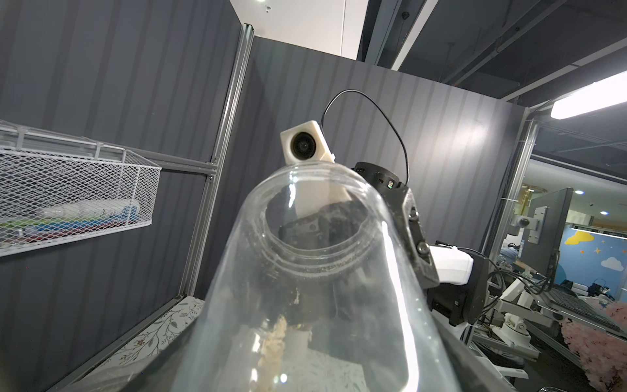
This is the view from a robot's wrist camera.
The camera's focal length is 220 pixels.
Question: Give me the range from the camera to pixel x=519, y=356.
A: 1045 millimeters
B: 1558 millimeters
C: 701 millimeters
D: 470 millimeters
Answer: A: 1045 millimeters

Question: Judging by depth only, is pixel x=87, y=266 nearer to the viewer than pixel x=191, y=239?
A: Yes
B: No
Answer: A: Yes

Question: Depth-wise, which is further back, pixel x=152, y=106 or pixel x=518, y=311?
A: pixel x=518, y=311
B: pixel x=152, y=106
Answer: A: pixel x=518, y=311

